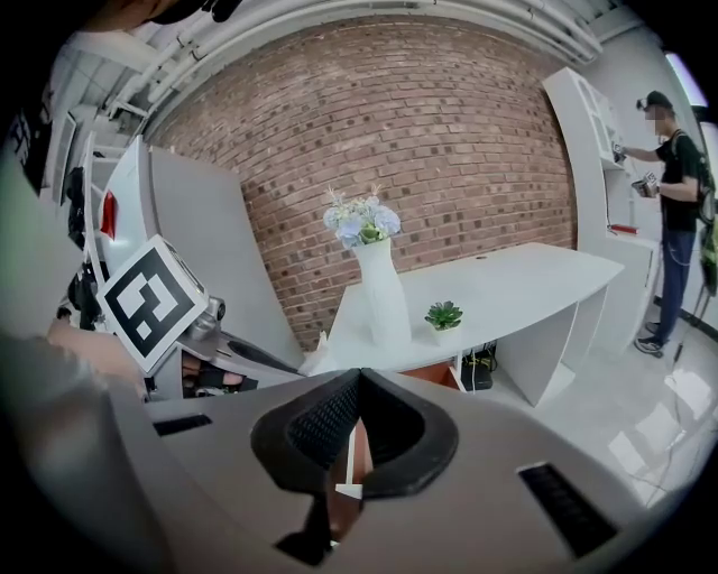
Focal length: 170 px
Determine the distance from the spot at <353, 224> to the spot at <489, 210>.
a. 163.9 cm b. 94.5 cm c. 31.4 cm d. 54.5 cm
b. 94.5 cm
If you stretched a string from the spot at <246, 349> straight to the spot at <281, 161>, how long would it be?
a. 374.3 cm b. 733.7 cm c. 97.4 cm d. 191.0 cm
c. 97.4 cm
Estimate depth: the spot at <465, 184>.
a. 159.6 cm b. 73.9 cm
b. 73.9 cm
Checking: how far is the spot at <489, 210> from my camera right now?
a. 141.9 cm b. 22.8 cm c. 41.9 cm d. 77.1 cm
d. 77.1 cm
